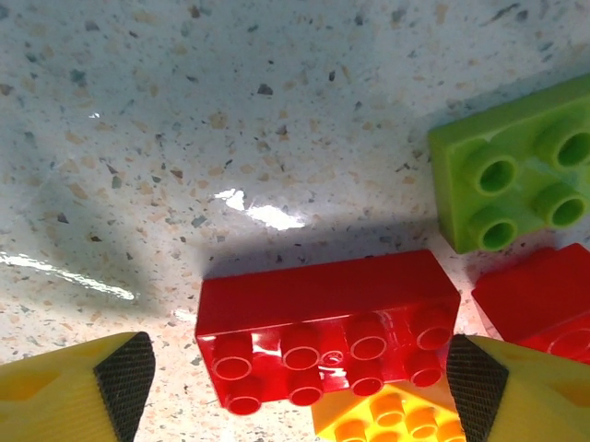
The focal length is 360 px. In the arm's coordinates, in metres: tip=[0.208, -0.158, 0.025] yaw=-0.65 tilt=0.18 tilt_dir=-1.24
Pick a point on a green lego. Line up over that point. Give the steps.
Green lego: at (511, 166)
Spot straight below the gripper: (299, 352)
Error right in the image ≈ 0.044 m
Error up in the image ≈ 0.048 m
Image right, in the arm's axes = (cos(yaw), sin(yaw)) = (cos(-0.65), sin(-0.65)) = (0.796, -0.605)
Image up, in the arm's axes = (-sin(yaw), cos(yaw)) = (0.605, 0.796)
Move = error right * image right + error up * image up = 0.044 * (0.796, -0.605) + 0.048 * (0.605, 0.796) = (0.064, 0.012) m
Goal = tip + move = (0.208, -0.158) + (0.064, 0.012) = (0.272, -0.146) m
Distance to move = sqrt(0.064^2 + 0.012^2) = 0.065 m
Lined up before moving (within 0.02 m)? 0.065 >= 0.02, so no
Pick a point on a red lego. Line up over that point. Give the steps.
Red lego: at (300, 333)
Spot straight below the gripper: (299, 352)
Error right in the image ≈ 0.000 m
Error up in the image ≈ 0.012 m
Image right, in the arm's axes = (cos(yaw), sin(yaw)) = (cos(-0.65), sin(-0.65)) = (0.796, -0.605)
Image up, in the arm's axes = (-sin(yaw), cos(yaw)) = (0.605, 0.796)
Move = error right * image right + error up * image up = 0.000 * (0.796, -0.605) + 0.012 * (0.605, 0.796) = (0.007, 0.010) m
Goal = tip + move = (0.208, -0.158) + (0.007, 0.010) = (0.215, -0.148) m
Distance to move = sqrt(0.007^2 + 0.010^2) = 0.012 m
Lined up before moving (within 0.02 m)? 0.012 < 0.02, so yes
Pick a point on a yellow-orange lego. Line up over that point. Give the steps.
Yellow-orange lego: at (404, 413)
Spot straight below the gripper: (299, 352)
Error right in the image ≈ 0.030 m
Error up in the image ≈ -0.024 m
Image right, in the arm's axes = (cos(yaw), sin(yaw)) = (cos(-0.65), sin(-0.65)) = (0.796, -0.605)
Image up, in the arm's axes = (-sin(yaw), cos(yaw)) = (0.605, 0.796)
Move = error right * image right + error up * image up = 0.030 * (0.796, -0.605) + (-0.024) * (0.605, 0.796) = (0.009, -0.037) m
Goal = tip + move = (0.208, -0.158) + (0.009, -0.037) = (0.217, -0.195) m
Distance to move = sqrt(0.009^2 + (-0.037)^2) = 0.038 m
Lined up before moving (within 0.02 m)? 0.038 >= 0.02, so no
